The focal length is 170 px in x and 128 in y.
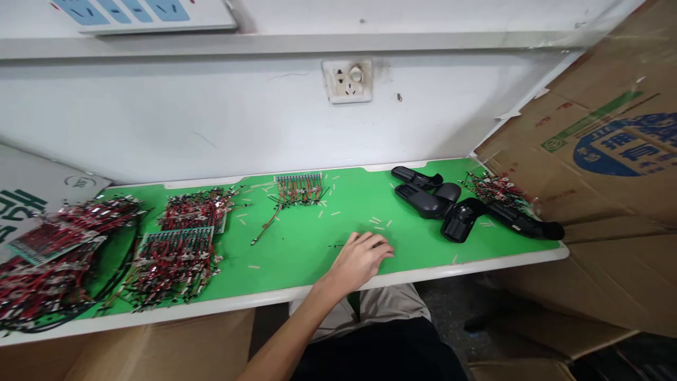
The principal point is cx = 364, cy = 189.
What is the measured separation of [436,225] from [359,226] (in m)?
0.179

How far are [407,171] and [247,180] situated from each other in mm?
447

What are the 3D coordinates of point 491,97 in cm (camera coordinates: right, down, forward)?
(29.3, -28.0, 38.5)

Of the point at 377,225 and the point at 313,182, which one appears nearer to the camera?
the point at 377,225

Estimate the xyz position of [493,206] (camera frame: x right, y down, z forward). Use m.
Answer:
(0.301, 0.054, 0.391)

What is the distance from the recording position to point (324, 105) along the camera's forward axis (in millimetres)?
344

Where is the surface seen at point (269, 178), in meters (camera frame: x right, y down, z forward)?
(-0.268, -0.041, 0.471)

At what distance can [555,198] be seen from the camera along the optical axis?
36.8 cm

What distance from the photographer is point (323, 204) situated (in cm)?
41.7

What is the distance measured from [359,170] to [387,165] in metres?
0.088

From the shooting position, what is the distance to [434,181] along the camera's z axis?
44.9 cm

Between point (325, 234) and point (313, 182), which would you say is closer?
point (325, 234)

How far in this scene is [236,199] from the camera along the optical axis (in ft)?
1.401

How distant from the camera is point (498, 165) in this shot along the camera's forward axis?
47.7cm

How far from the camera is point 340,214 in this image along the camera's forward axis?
0.403 m

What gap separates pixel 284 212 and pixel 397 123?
40.0 cm

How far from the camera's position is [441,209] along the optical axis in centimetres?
39.4

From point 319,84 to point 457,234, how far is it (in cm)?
46.6

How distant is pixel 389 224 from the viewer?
38.4 centimetres

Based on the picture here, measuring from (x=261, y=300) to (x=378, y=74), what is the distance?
1.863 ft
